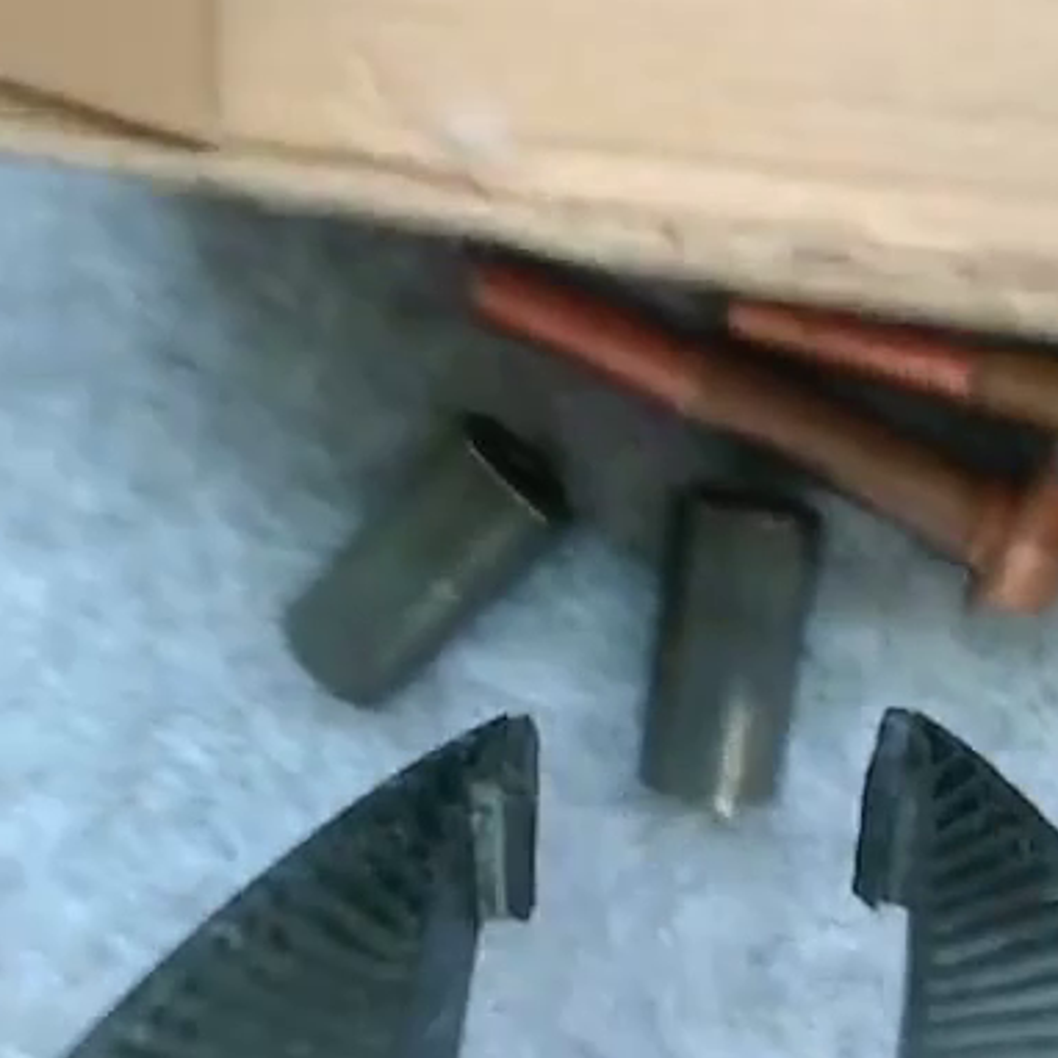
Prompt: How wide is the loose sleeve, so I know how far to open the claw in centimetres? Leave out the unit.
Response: 1.8

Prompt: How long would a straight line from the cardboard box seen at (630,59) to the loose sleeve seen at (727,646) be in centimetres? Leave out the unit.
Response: 7.0

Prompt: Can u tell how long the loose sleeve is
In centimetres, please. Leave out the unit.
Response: 4.1

